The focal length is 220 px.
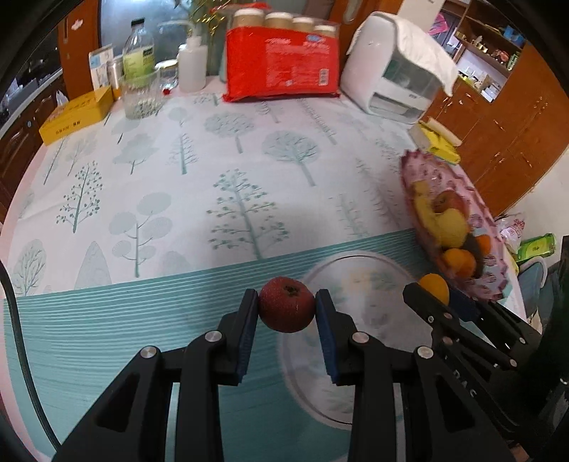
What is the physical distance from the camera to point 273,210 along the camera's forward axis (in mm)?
250

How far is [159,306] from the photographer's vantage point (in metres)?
0.172

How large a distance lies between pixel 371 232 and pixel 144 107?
43.7 centimetres

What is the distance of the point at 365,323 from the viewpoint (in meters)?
0.207

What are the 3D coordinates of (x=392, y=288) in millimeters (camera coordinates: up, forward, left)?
(-57, 235, -131)

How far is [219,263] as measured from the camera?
8.10 inches

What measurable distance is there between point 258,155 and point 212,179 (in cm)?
7.9

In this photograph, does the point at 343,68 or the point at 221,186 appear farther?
the point at 343,68

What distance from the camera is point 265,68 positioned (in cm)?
31.1

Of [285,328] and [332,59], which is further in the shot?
[332,59]

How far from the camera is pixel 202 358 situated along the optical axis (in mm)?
64

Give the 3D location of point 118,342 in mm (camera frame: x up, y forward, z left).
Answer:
(-94, 144, 153)

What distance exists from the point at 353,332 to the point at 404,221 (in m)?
0.272

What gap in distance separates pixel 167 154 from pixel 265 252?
0.660 feet

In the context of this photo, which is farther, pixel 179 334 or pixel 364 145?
pixel 364 145

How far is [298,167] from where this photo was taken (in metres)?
0.296

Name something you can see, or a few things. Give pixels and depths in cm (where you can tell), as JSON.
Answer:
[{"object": "orange", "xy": [434, 287], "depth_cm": 13.8}, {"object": "yellow box", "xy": [76, 115]}, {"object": "small red fruit", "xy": [286, 305], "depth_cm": 11.1}, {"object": "tree-print cloth", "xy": [199, 184], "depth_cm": 24.5}]

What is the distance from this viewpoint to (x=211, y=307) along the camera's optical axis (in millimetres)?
184
